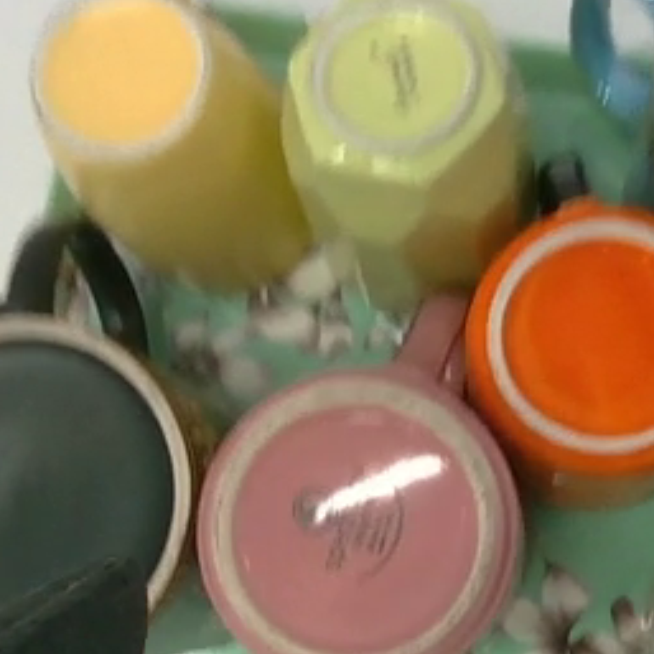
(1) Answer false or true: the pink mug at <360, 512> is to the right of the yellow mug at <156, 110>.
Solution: True.
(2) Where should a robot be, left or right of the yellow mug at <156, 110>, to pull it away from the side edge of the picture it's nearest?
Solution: Right.
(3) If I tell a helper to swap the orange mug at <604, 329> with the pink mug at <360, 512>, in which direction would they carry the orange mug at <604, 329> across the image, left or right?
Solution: Left.
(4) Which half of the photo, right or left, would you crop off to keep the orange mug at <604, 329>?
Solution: Left.
